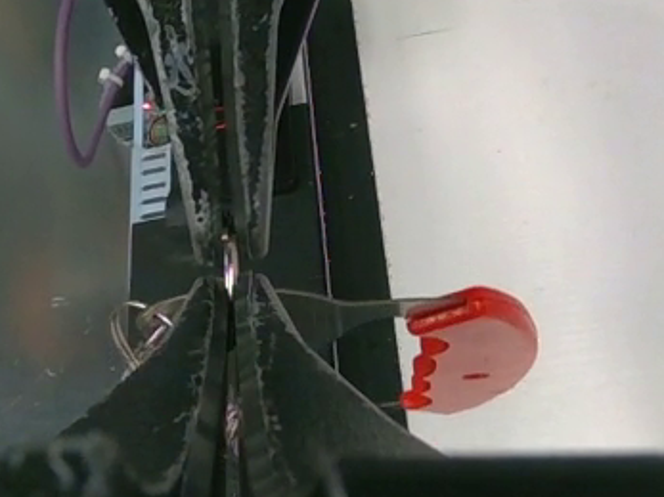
Which of the surface at <62, 75> or the surface at <293, 243> is the shorter distance from the camera?
Answer: The closer one is the surface at <293, 243>.
What's the distance to the surface at <479, 71> from the camera position?
Answer: Its depth is about 53.6 centimeters.
How distant is the surface at <431, 136> from the surface at <479, 71>?
Answer: approx 5.5 centimeters
Which object has the greater depth, the surface at <578, 339> or the surface at <316, 127>?
Answer: That's the surface at <316, 127>.
depth from camera for the surface at <431, 136>
Answer: That's 52.5 centimeters.
What's the distance to the surface at <108, 364> from the camera position?
Answer: Around 50.9 centimeters.
how far the surface at <62, 75> from the surface at <108, 364>
Answer: Estimated: 23.0 centimeters.
